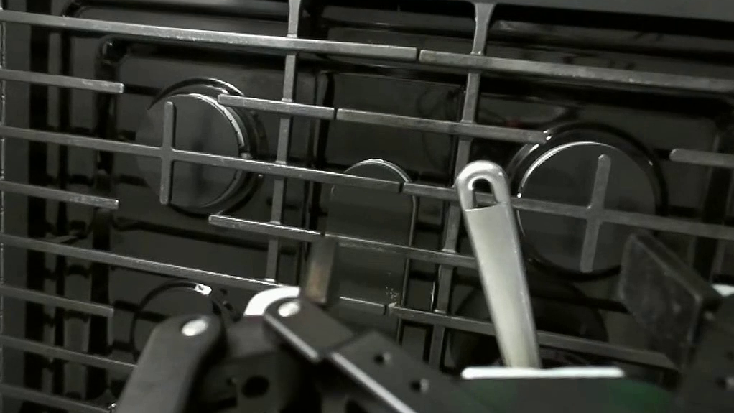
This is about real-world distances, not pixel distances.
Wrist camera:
Measured point to point, the point at (446, 174) and the point at (462, 367) are sixteen centimetres apart.
Measured from the camera, the point at (666, 301) is thirteen centimetres away.
The point at (446, 174) is at a depth of forty-two centimetres.
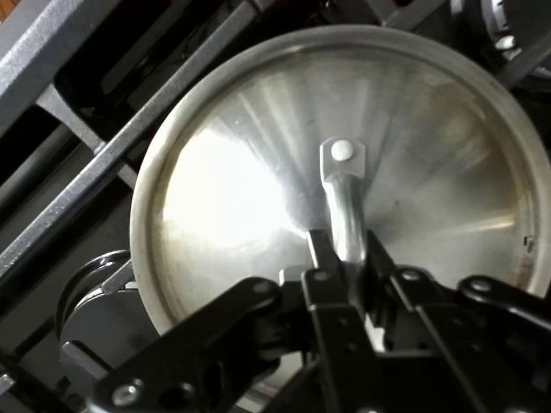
Measured point to point, the point at (530, 237) and the point at (464, 147) are five centimetres apart.
Measured from the camera, the point at (196, 188) is nineteen centimetres away.
The point at (340, 118) is at a depth of eighteen centimetres.
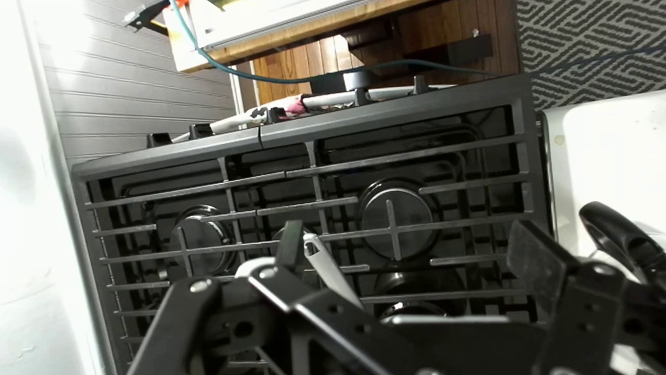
Measured point to point, the point at (389, 57) and the point at (250, 319) are ninety-eight centimetres apart.
Measured from the camera, the point at (618, 56) is one hundred twenty centimetres away.
The point at (250, 319) is at a depth of eleven centimetres.
